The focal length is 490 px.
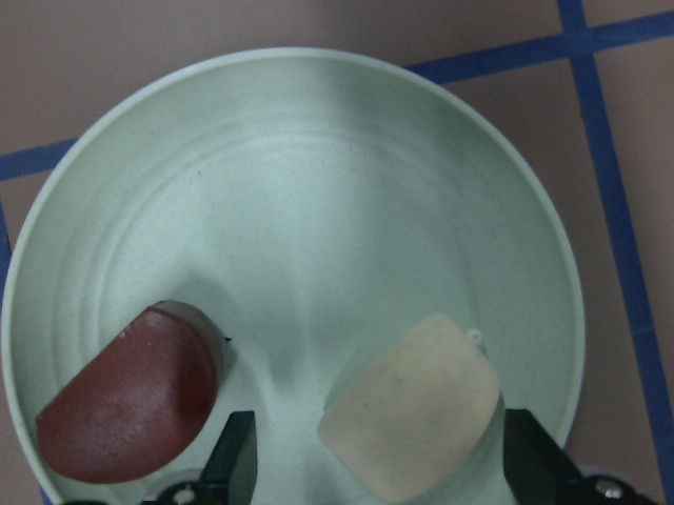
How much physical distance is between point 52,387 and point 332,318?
0.10 meters

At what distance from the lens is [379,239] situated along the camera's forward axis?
18.8cm

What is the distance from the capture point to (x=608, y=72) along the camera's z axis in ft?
0.63

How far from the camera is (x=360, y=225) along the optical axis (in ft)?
0.62

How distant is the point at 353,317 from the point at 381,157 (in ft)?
0.20

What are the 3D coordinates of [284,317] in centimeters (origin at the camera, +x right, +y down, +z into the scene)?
(-2.2, 2.5, 18.8)

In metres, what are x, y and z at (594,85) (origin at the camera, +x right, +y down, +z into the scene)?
(0.100, -0.066, 0.192)

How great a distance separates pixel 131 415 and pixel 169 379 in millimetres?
15

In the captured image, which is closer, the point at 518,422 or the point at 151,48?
the point at 518,422

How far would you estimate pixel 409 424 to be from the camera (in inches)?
6.19

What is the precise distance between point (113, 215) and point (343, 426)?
0.372 feet

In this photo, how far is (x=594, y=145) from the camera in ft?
0.63

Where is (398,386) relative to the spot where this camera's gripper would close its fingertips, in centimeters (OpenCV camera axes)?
(0.7, -1.4, 0.1)

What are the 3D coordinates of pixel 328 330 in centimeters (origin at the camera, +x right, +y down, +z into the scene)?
(-0.5, 3.1, 18.8)

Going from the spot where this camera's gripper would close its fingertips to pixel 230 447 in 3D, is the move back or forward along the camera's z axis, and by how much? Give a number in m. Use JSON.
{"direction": "back", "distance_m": 0.034}

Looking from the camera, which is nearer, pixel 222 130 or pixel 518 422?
pixel 518 422

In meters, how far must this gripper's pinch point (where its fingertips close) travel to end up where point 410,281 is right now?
0.06

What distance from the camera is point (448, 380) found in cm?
16.4

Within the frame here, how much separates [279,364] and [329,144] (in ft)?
0.28

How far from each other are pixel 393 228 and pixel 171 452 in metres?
0.11

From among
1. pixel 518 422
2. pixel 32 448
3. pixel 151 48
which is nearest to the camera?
pixel 518 422

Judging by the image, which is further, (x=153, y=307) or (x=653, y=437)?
(x=653, y=437)

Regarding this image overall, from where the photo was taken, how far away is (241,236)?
0.19 meters

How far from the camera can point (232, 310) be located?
0.614ft

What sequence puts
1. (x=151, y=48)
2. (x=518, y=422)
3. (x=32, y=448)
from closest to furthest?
(x=518, y=422) → (x=32, y=448) → (x=151, y=48)

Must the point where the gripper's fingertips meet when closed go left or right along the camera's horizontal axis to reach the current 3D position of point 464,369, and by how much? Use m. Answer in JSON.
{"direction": "right", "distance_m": 0.031}

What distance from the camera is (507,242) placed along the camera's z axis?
18.0cm
